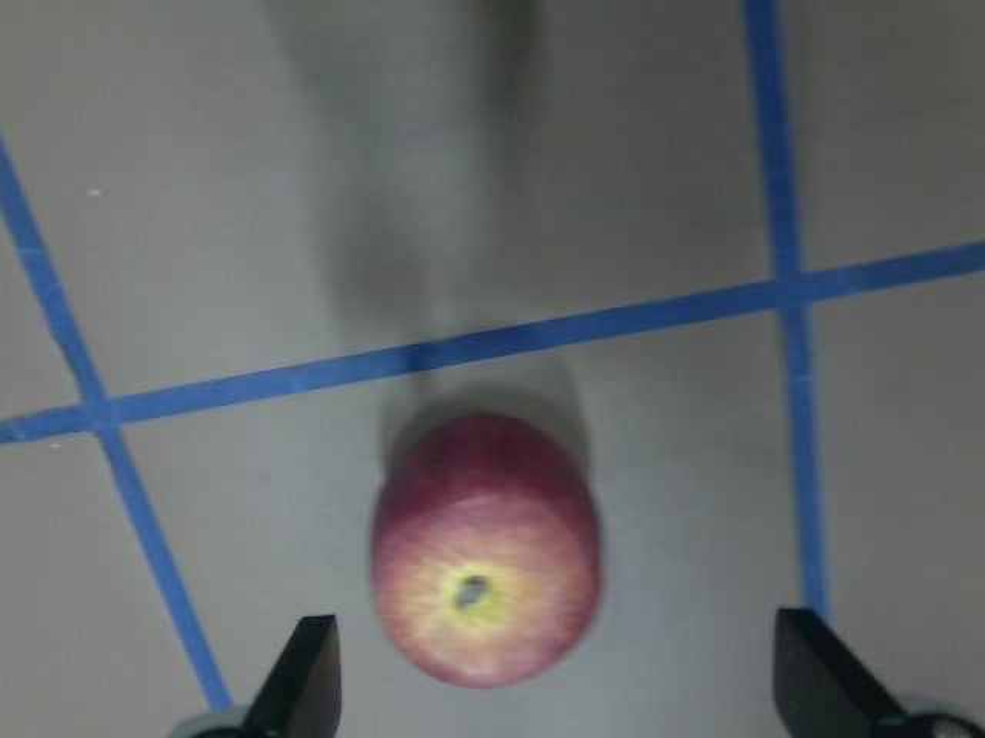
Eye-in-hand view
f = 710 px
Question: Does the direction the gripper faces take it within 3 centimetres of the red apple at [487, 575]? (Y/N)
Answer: Y

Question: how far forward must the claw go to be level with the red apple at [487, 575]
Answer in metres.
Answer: 0.039 metres in the pointing direction.

